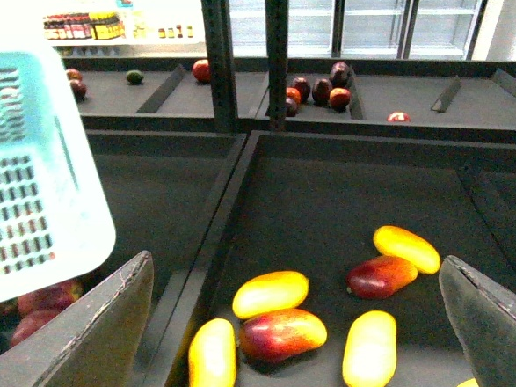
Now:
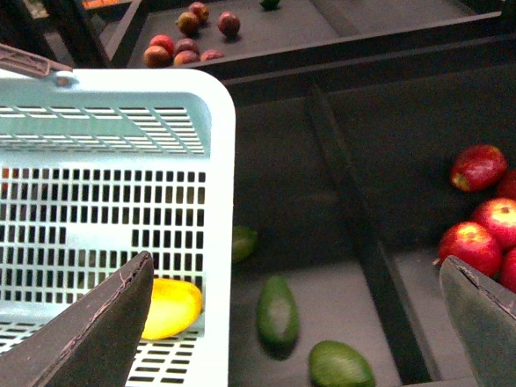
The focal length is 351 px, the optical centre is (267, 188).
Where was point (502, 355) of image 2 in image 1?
on the gripper
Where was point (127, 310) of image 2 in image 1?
on the gripper
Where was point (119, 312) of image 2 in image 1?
on the gripper
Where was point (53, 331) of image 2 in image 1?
on the gripper
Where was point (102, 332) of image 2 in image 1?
on the gripper
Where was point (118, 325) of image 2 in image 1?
on the gripper
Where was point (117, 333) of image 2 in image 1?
on the gripper
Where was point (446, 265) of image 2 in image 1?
on the gripper
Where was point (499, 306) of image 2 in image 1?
on the gripper
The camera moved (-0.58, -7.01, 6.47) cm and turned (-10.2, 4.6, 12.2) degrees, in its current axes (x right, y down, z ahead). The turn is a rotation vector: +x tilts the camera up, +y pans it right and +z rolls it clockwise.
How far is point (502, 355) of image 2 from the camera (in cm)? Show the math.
In image 1: it moves with the camera, so can't triangulate
Depth ≈ 7.7 cm
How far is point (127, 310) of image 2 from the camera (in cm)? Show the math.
In image 1: it moves with the camera, so can't triangulate
Depth ≈ 8.3 cm
